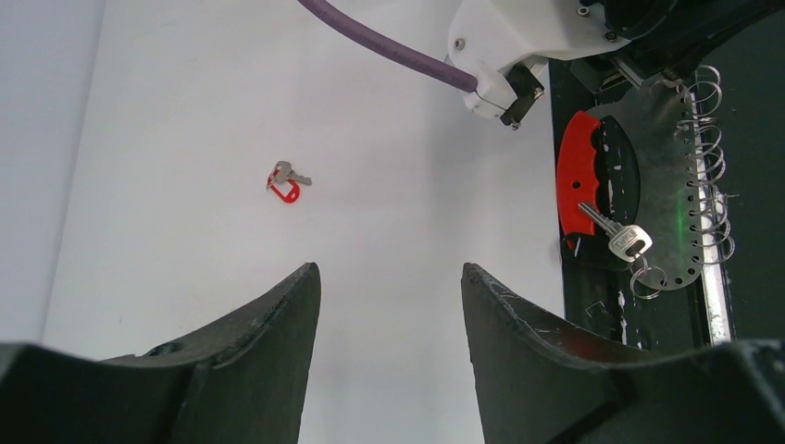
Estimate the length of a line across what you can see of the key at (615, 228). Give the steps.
Real size ≈ 4.7 cm
Endpoints: (591, 204), (641, 254)
Size in the image = √((641 - 591)² + (254 - 204)²) = 71 px
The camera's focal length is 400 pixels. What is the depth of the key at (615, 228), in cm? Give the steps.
Distance = focal length · real size / size in the image = 400 · 4.7 / 71 = 26.5 cm
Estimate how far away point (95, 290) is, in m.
0.538
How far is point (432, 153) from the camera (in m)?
0.359
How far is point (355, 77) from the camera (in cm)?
41.4
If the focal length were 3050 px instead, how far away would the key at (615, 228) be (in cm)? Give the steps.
Distance = focal length · real size / size in the image = 3050 · 4.7 / 71 = 201.9 cm
